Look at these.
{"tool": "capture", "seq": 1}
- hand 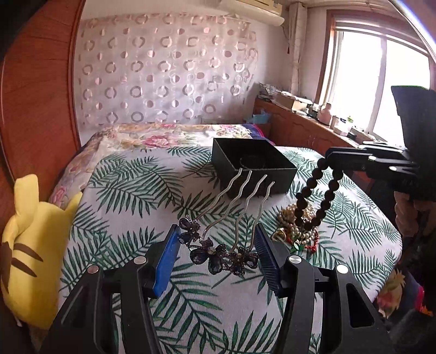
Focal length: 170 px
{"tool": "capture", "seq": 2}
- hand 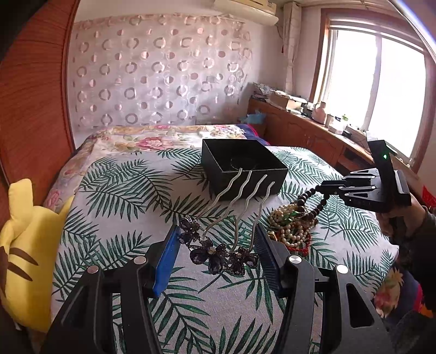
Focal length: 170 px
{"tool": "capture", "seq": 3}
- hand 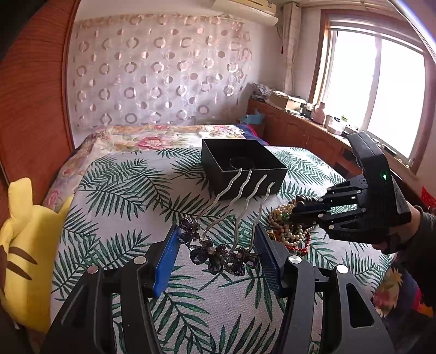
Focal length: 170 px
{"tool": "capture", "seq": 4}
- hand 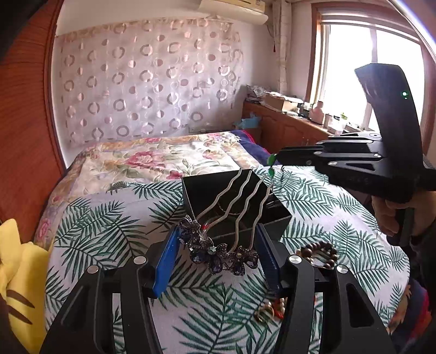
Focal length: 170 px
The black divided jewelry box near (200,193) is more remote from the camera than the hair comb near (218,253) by 17.9 centimetres.
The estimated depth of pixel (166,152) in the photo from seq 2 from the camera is 39.5 centimetres.
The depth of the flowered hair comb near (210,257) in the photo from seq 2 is 10.6 centimetres.
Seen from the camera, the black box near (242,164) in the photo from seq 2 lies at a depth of 36.8 centimetres.
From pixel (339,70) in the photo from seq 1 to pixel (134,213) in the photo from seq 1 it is 243.8 centimetres.
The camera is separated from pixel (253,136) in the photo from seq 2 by 142.8 centimetres.
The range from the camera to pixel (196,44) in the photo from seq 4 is 145.0 centimetres.
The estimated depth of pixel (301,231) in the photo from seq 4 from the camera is 26.4 centimetres.
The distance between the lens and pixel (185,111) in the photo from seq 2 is 200.5 centimetres.
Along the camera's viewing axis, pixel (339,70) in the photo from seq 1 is 127.2 centimetres out.
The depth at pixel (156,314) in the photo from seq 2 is 12.7 centimetres.
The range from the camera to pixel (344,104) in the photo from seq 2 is 135.5 centimetres.
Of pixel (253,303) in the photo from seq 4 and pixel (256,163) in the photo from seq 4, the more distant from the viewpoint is pixel (256,163) in the photo from seq 4.
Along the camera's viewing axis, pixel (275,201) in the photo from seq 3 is 29.8 centimetres out.
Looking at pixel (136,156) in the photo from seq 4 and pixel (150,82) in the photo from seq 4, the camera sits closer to pixel (136,156) in the photo from seq 4.
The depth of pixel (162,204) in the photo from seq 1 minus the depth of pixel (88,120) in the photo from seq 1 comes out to -128.4 centimetres.
